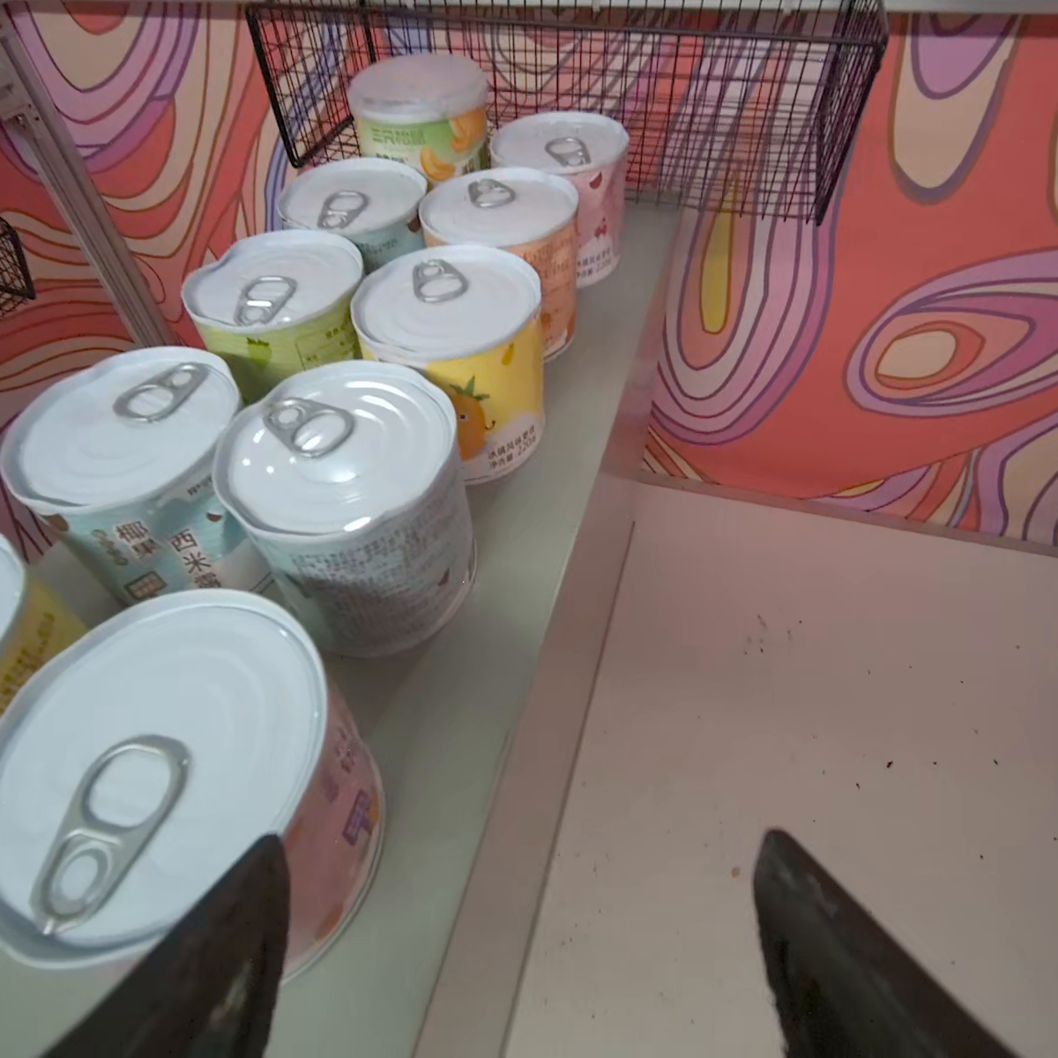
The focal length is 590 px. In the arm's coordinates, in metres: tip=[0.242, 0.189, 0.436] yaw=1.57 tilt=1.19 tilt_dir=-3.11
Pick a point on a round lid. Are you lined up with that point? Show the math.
Round lid: pixel (114, 435)
Going straight down, the gripper lands at: (548, 1035)
Gap right in the picture ~ -0.130 m
Gap up in the picture ~ 0.127 m
Picture right, in the arm's axes = (cos(yaw), sin(yaw)) = (cos(1.57), sin(1.57)) = (0.001, 1.000)
Picture up, in the arm's axes = (-sin(yaw), cos(yaw)) = (-1.000, 0.001)
Move = gap right * picture right + gap up * picture up = -0.130 * (0.001, 1.000) + 0.127 * (-1.000, 0.001) = (-0.127, -0.130) m
New position = tip + move = (0.242, 0.189) + (-0.127, -0.130) = (0.115, 0.059) m
Distance to move = sqrt((-0.127)**2 + (-0.130)**2) = 0.182 m
Lined up (within 0.02 m)? 0.182 >= 0.02, so no
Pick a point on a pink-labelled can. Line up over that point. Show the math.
Pink-labelled can: pixel (572, 145)
Going straight down, the gripper lands at: (548, 1035)
Gap right in the picture ~ 0.037 m
Gap up in the picture ~ 0.330 m
Picture right, in the arm's axes = (cos(yaw), sin(yaw)) = (cos(1.57), sin(1.57)) = (0.001, 1.000)
Picture up, in the arm's axes = (-sin(yaw), cos(yaw)) = (-1.000, 0.001)
Move = gap right * picture right + gap up * picture up = 0.037 * (0.001, 1.000) + 0.330 * (-1.000, 0.001) = (-0.330, 0.037) m
New position = tip + move = (0.242, 0.189) + (-0.330, 0.037) = (-0.088, 0.226) m
Distance to move = sqrt((-0.330)**2 + 0.037**2) = 0.332 m
Lined up already (within 0.02 m)? 0.332 >= 0.02, so no
